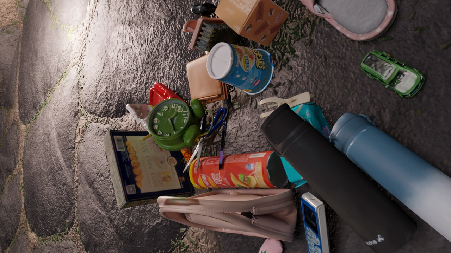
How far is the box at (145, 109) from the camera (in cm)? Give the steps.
Edges: (136, 119), (170, 89)
Real span parallel to the image plane ≈ 11.7 cm
Span in pixels = √((170 − 136)² + (119 − 89)²) = 45 px
Focal length ≈ 320 px
Distance = focal length × real span / span in pixels = 320 × 11.7 / 45 = 83.2 cm
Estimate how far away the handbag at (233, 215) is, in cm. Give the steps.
Edges: (158, 206), (297, 215)
Real span parallel to the image plane ≈ 24.0 cm
Span in pixels = √((297 − 158)² + (215 − 206)²) = 139 px
Distance = focal length × real span / span in pixels = 320 × 24.0 / 139 = 55.3 cm
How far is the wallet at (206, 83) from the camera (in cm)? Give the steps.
Edges: (204, 55), (213, 102)
Real span parallel to the image plane ≈ 10.9 cm
Span in pixels = √((213 − 204)² + (102 − 55)²) = 48 px
Distance = focal length × real span / span in pixels = 320 × 10.9 / 48 = 72.7 cm
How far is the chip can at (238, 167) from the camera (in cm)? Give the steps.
Edges: (189, 170), (284, 169)
Real span parallel to the image plane ≈ 19.2 cm
Span in pixels = √((284 − 189)² + (170 − 169)²) = 95 px
Distance = focal length × real span / span in pixels = 320 × 19.2 / 95 = 64.7 cm
